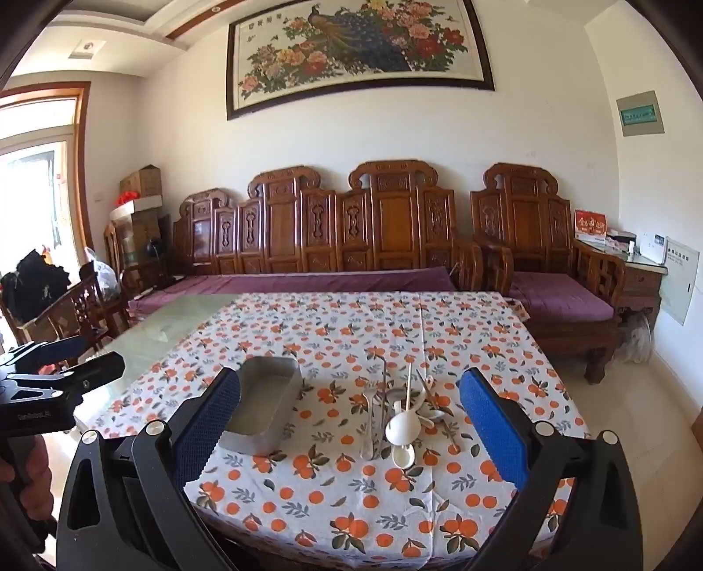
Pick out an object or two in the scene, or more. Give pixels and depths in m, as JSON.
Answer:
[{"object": "metal tray", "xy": [264, 409], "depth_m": 0.458}, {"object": "utensils", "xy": [404, 413], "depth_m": 0.398}]

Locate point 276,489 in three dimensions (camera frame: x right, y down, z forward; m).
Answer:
(-0.103, 0.273, 0.300)

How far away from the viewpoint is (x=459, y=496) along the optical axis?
265 millimetres

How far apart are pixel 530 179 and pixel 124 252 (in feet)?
9.674

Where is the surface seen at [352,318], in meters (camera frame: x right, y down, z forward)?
(0.008, 0.063, 0.789)

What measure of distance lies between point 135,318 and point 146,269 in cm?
39.7

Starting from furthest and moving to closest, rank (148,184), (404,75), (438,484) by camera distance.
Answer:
1. (148,184)
2. (404,75)
3. (438,484)

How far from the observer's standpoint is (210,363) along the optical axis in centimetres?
60.5

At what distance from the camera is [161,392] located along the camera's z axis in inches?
19.24

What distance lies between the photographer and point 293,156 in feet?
5.139

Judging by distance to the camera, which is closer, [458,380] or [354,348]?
[458,380]

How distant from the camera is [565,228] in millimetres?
1247

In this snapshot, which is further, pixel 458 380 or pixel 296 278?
pixel 296 278

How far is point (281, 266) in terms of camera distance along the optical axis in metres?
1.700

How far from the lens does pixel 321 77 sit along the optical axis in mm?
1308

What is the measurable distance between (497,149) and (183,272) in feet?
7.981

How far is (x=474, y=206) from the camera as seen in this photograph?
139.0 centimetres

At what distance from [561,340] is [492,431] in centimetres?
117.8
